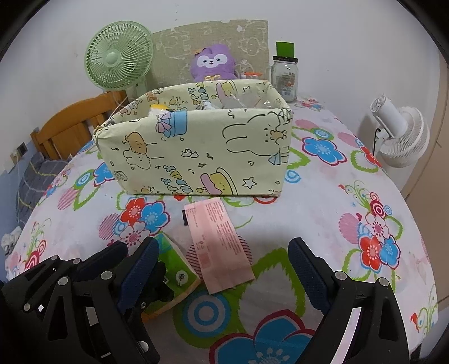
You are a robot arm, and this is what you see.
is the pink packet thinner than 7.2 centimeters across

Yep.

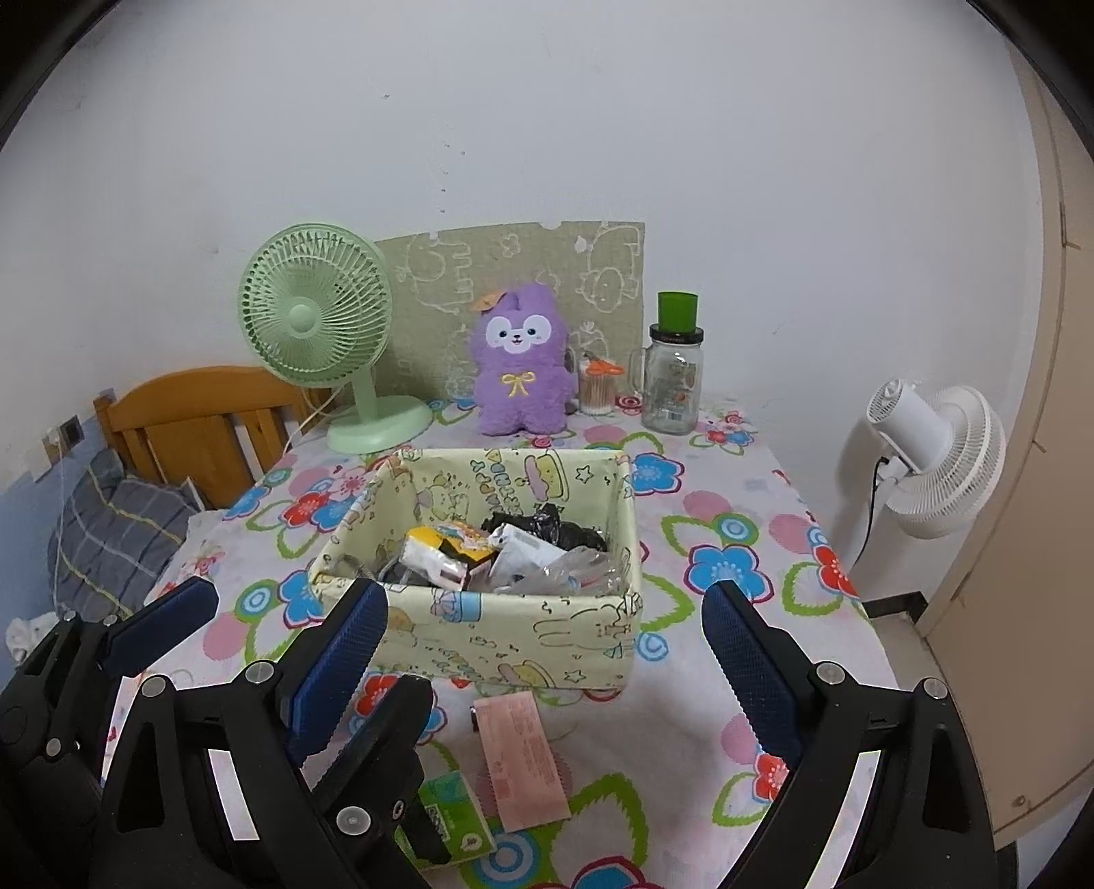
is the purple plush toy thinner than 5 centimeters across

Nope.

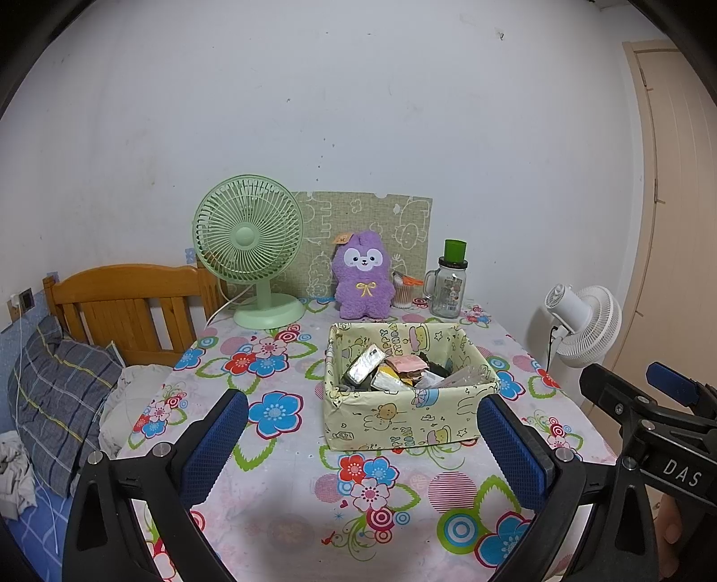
is the soft toy thinner than 21 centimeters across

Yep.

